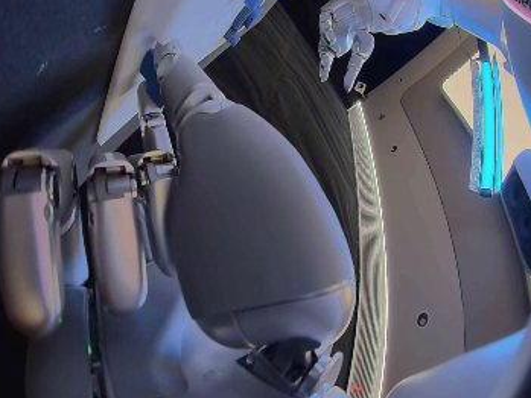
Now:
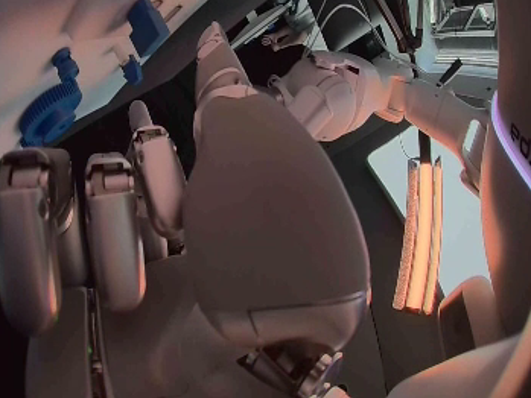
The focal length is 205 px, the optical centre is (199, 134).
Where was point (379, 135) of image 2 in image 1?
[452, 60]
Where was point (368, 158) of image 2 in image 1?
[443, 84]
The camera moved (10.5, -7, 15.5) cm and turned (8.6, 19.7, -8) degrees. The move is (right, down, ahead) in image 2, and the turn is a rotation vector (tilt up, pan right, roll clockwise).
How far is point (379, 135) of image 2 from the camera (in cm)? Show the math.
In image 1: (452, 60)
Lens distortion: too large to triangulate
Depth ≈ 202.2 cm
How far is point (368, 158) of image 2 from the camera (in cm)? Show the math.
In image 1: (443, 84)
Lens distortion: too large to triangulate
Depth ≈ 189.4 cm
